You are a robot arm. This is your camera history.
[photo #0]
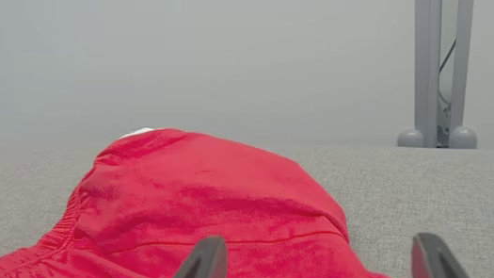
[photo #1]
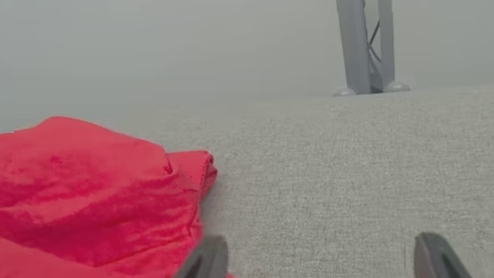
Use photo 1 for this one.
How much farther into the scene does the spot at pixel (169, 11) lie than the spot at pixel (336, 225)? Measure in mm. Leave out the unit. 448
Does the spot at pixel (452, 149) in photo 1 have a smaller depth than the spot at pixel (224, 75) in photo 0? yes
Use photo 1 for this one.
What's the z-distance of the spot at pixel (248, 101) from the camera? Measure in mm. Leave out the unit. 714
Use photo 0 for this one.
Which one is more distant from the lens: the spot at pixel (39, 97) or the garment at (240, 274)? spot at pixel (39, 97)
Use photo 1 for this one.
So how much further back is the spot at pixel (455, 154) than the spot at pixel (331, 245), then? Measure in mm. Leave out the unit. 43
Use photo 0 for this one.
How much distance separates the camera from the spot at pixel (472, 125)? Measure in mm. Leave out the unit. 642
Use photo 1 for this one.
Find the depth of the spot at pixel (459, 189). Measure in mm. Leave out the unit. 228
